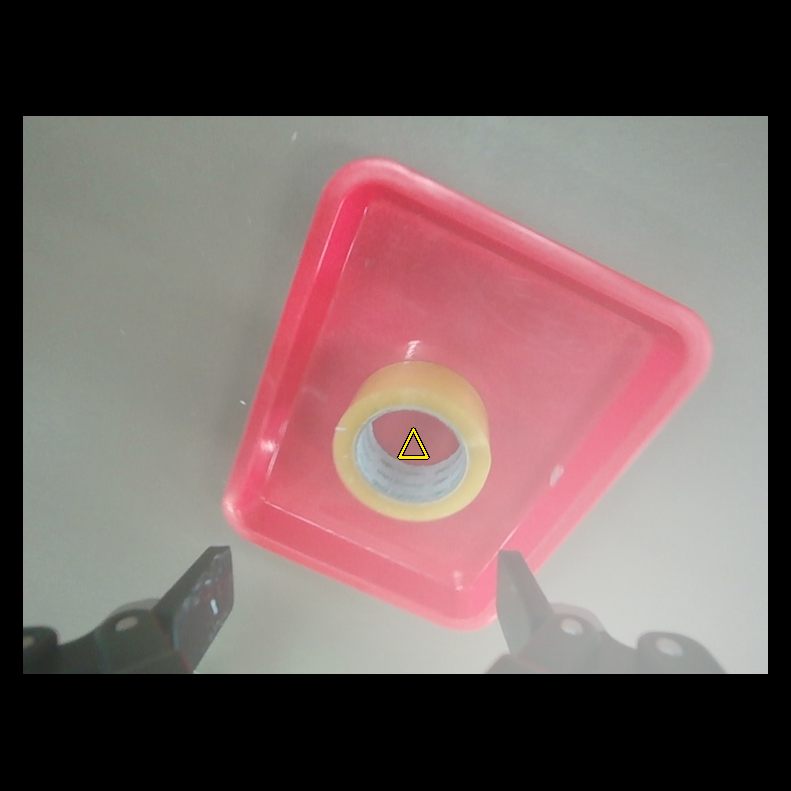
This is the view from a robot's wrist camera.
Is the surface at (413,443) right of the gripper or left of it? right
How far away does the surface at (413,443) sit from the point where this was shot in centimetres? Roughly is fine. 37 centimetres
